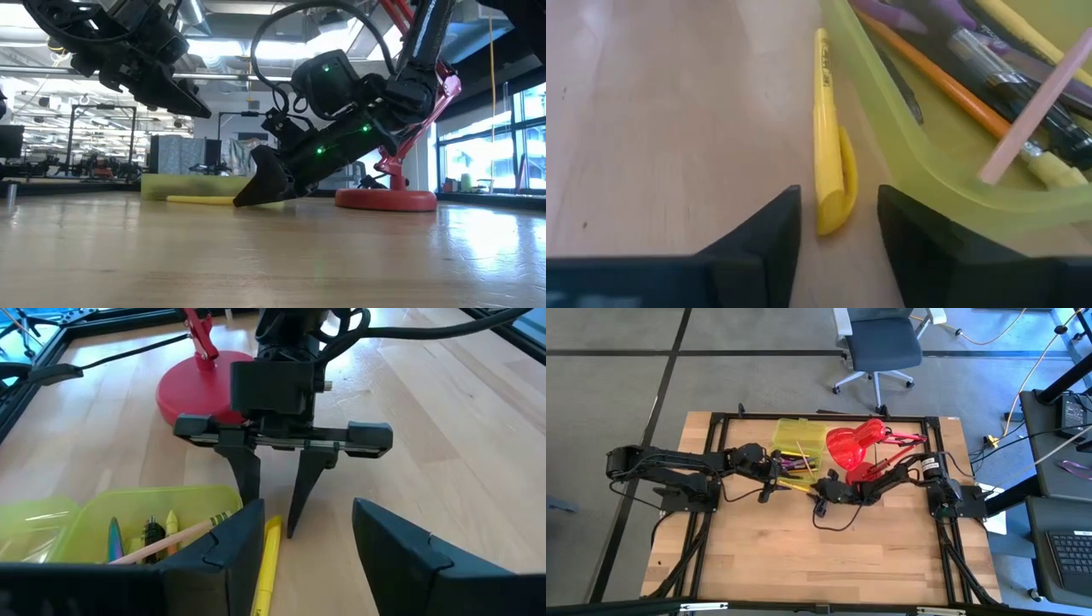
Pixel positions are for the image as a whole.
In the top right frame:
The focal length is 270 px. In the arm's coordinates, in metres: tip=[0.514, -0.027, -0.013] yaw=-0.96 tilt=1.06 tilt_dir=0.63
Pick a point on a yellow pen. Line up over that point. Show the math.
Yellow pen: at (829, 136)
Going straight down, the gripper lands at: (845, 200)
Offset right in the image: about -0.006 m
Offset up in the image: about 0.023 m
Image right, in the arm's axes = (cos(yaw), sin(yaw)) = (cos(-0.96), sin(-0.96)) = (0.574, -0.819)
Image up, in the arm's axes = (-sin(yaw), cos(yaw)) = (0.819, 0.574)
Move = offset right * image right + offset up * image up = -0.006 * (0.574, -0.819) + 0.023 * (0.819, 0.574) = (0.015, 0.018) m
Target = tip + move = (0.514, -0.027) + (0.015, 0.018) = (0.529, -0.009) m
Length of the move = sqrt(0.015^2 + 0.018^2) = 0.023 m
Lined up to begin with (within 0.02 m)? 0.023 >= 0.02, so no
